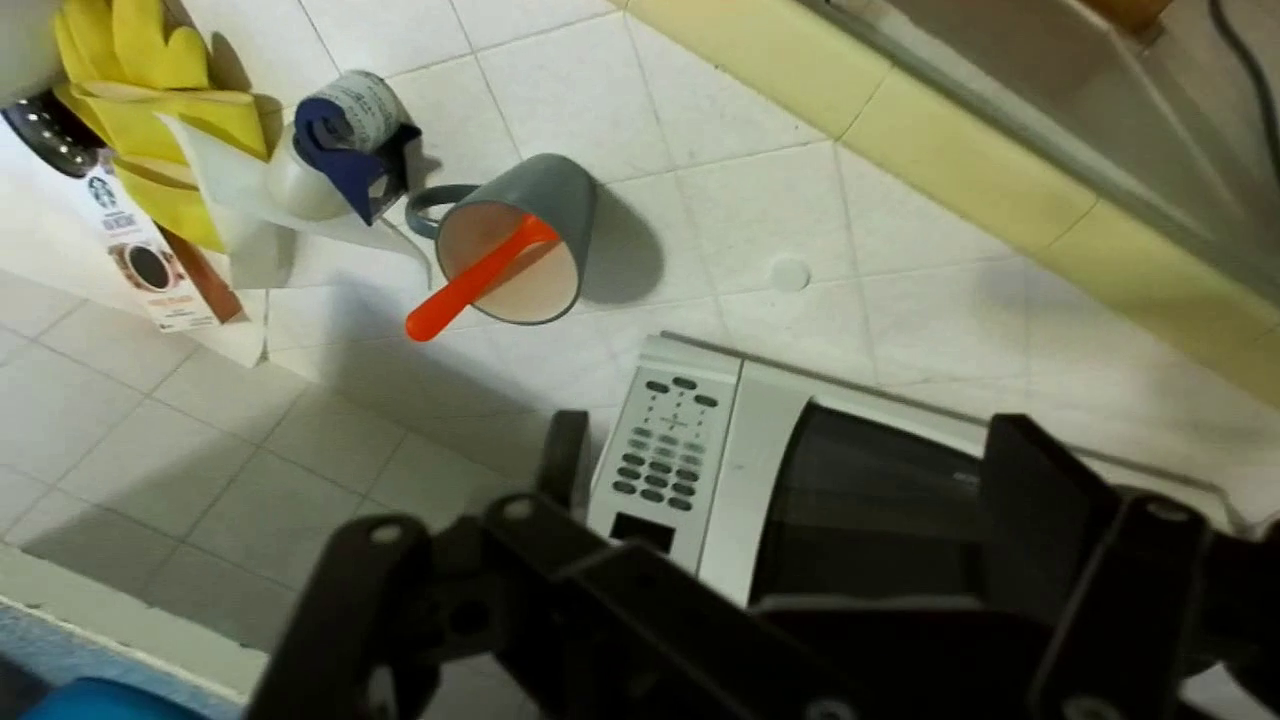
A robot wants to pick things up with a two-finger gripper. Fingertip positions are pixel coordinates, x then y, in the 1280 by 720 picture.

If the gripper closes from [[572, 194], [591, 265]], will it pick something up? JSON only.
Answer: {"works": false, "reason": "finger_hits_object"}

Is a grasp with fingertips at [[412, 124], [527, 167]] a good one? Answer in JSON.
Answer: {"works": false, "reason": "finger_hits_object"}

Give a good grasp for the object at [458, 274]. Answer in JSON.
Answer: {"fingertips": [[390, 291], [496, 324]]}

